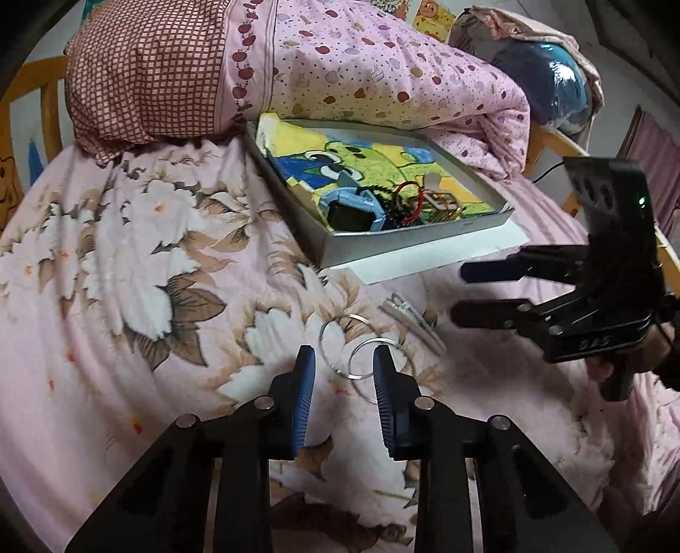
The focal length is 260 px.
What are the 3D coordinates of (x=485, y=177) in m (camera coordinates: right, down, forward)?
(0.328, -0.249, 0.489)

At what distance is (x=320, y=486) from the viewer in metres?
0.096

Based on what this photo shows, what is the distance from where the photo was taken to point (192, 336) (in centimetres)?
12.8

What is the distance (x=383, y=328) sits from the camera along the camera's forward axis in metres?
0.176

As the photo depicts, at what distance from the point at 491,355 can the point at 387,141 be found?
0.394 m

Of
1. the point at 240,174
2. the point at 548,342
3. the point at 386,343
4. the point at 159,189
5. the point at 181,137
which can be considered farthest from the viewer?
the point at 181,137

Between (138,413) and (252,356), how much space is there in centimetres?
7.2

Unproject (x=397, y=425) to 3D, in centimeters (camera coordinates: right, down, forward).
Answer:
(1.8, 4.4, 7.3)

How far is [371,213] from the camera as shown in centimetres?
19.9

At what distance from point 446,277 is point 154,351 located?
0.770ft

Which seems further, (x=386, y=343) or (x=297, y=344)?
(x=386, y=343)

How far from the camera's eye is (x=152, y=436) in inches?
3.22

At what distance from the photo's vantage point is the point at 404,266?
223 millimetres

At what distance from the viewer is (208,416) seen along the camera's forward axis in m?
0.101

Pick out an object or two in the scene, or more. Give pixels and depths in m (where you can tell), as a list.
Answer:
- shallow grey box (408, 238): 0.225 m
- clear hair clip (415, 322)
- rolled pink quilt (361, 64): 0.248 m

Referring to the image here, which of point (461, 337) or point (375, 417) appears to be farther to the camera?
point (461, 337)

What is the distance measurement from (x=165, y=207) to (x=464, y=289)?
0.286m

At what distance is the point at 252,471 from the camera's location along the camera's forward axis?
0.050 meters
